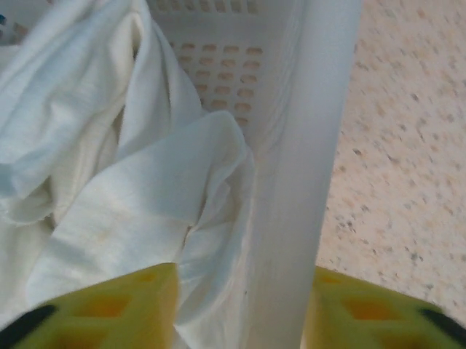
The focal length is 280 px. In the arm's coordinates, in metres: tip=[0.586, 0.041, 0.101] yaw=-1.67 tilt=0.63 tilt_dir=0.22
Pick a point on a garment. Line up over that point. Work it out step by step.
Garment: pixel (125, 179)
Going straight down, the gripper lands at: (268, 246)
Offset right in the picture ≈ -0.060 m
Offset up in the picture ≈ 0.036 m
Picture right, in the arm's axes = (cos(yaw), sin(yaw)) = (cos(-1.67), sin(-1.67)) = (-0.099, -0.995)
Picture up, in the arm's axes = (-sin(yaw), cos(yaw)) = (0.995, -0.099)
Move = offset right * picture right + offset up * picture up = -0.060 * (-0.099, -0.995) + 0.036 * (0.995, -0.099) = (0.042, 0.056) m
New position = tip + move = (0.586, 0.041) + (0.042, 0.056) = (0.628, 0.097) m
Length of the move = sqrt(0.042^2 + 0.056^2) = 0.070 m
Already lined up (within 0.02 m)? 0.070 >= 0.02, so no
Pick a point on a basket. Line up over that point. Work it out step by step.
Basket: pixel (269, 61)
Going straight down, the gripper lands at: (268, 246)
Offset right in the picture ≈ 0.002 m
Offset up in the picture ≈ 0.120 m
Picture right, in the arm's axes = (cos(yaw), sin(yaw)) = (cos(-1.67), sin(-1.67)) = (-0.099, -0.995)
Picture up, in the arm's axes = (-sin(yaw), cos(yaw)) = (0.995, -0.099)
Move = offset right * picture right + offset up * picture up = 0.002 * (-0.099, -0.995) + 0.120 * (0.995, -0.099) = (0.119, -0.014) m
New position = tip + move = (0.586, 0.041) + (0.119, -0.014) = (0.705, 0.027) m
Length of the move = sqrt(0.119^2 + (-0.014)^2) = 0.120 m
Already lined up (within 0.02 m)? 0.120 >= 0.02, so no
